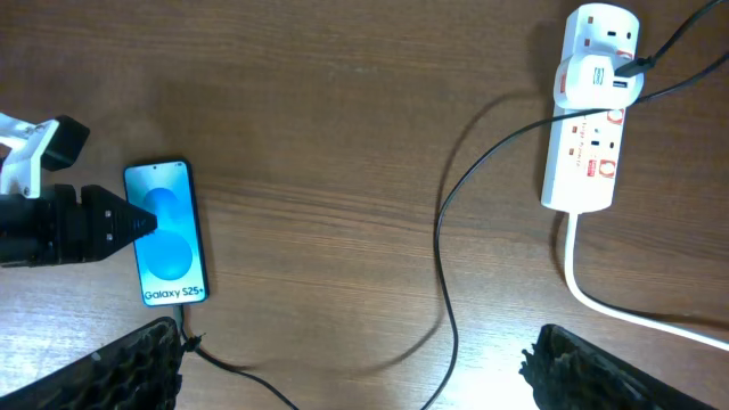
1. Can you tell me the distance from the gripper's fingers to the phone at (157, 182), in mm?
I estimate 385 millimetres.
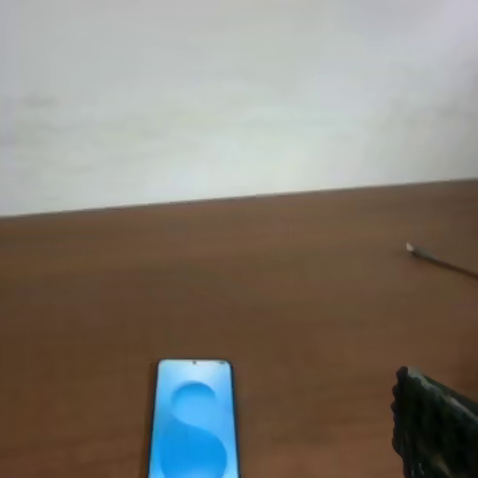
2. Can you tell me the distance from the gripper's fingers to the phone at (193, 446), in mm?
I estimate 304 millimetres.
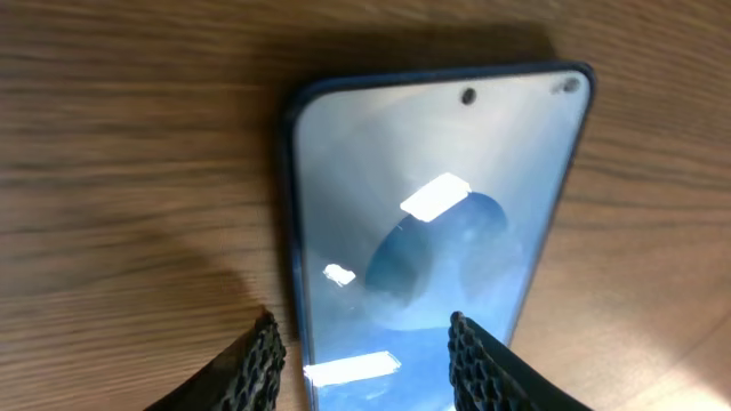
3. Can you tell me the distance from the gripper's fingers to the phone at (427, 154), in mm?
I estimate 50 millimetres.
